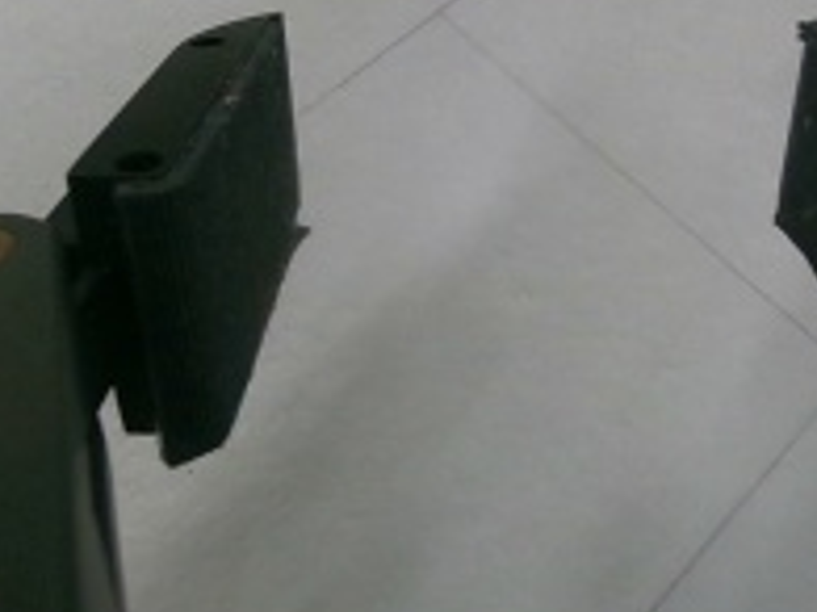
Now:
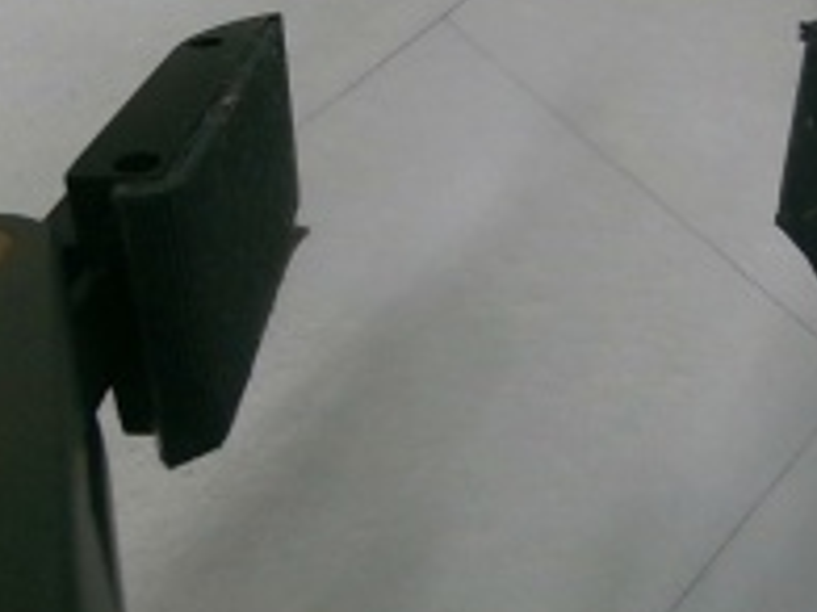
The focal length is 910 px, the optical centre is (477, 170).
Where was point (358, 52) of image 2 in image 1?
[354, 46]
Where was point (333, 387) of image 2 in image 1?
[325, 378]
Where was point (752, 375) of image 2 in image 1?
[742, 370]
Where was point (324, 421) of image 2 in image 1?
[317, 412]
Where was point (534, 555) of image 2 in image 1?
[524, 547]
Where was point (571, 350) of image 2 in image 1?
[564, 343]
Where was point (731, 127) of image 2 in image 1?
[724, 125]
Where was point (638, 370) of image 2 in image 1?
[630, 365]
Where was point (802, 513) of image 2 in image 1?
[790, 507]
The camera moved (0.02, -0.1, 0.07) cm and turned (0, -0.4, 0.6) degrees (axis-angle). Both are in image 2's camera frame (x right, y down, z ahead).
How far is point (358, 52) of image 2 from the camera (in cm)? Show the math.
Same point in image 1: (354, 46)
Lens distortion: small
Corrected for the turn = (354, 46) rotated by (0, 0.4, -0.6) degrees = (359, 47)
Parallax in y = 47 - 52 = -5 px, too small to triangulate
Depth by eye ≈ 16.0 cm
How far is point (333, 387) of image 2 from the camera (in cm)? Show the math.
Same point in image 1: (325, 378)
Lens distortion: small
Corrected for the turn = (325, 378) rotated by (0, 0.4, -0.6) degrees = (334, 379)
Parallax in y = 379 - 387 = -8 px, too small to triangulate
Depth by eye ≈ 13.1 cm
